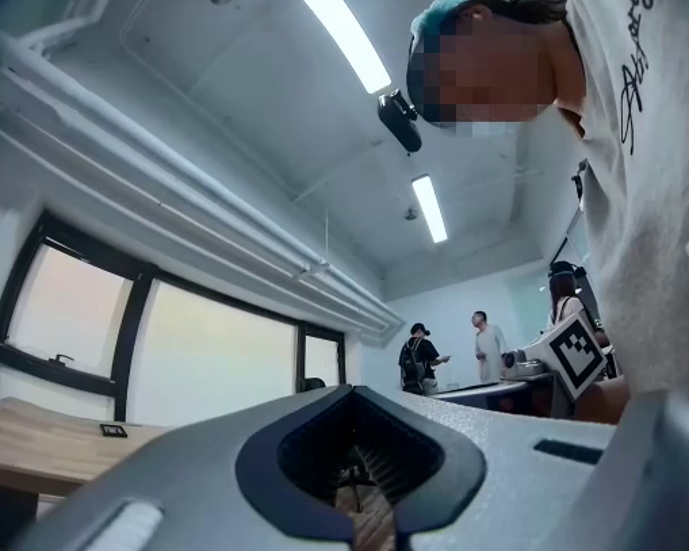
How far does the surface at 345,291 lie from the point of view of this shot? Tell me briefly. That's 7.6 ft.
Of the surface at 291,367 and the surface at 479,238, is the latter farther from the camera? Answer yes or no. yes
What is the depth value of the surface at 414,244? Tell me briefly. That's 11.7 ft.
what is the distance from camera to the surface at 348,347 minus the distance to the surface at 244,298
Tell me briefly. It's 3.9 ft farther away.
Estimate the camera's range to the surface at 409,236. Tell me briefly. About 11.1 ft from the camera.
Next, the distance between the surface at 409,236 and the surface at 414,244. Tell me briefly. The distance is about 0.9 ft.
